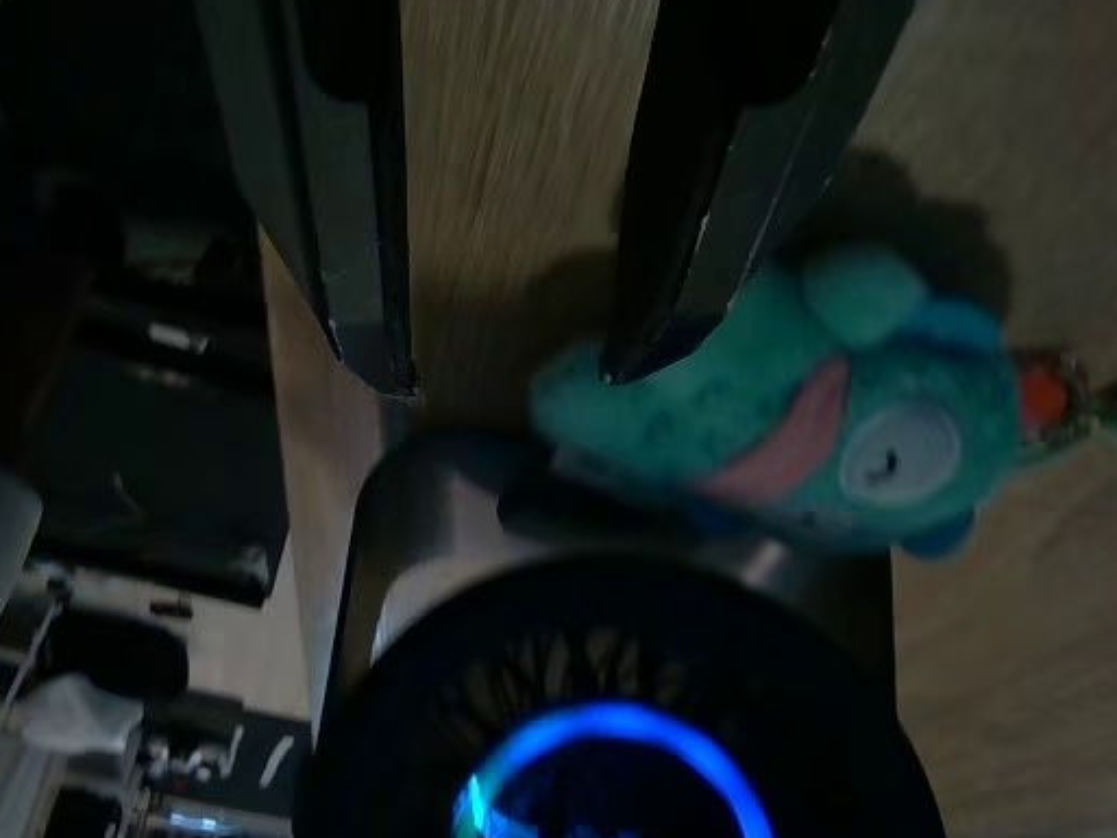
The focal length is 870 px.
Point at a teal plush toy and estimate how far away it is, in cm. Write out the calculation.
Position in the image: (841, 416)
Endpoints: (752, 517), (814, 257)
Apparent span = √((814 − 752)² + (517 − 257)²) = 267 px
Physical span ≈ 6.0 cm
Depth = focal length × physical span ÷ apparent span = 870 × 6.0 ÷ 267 = 19.6 cm
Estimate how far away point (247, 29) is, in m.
0.061
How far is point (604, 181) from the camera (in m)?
0.184
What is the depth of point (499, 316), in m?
0.222
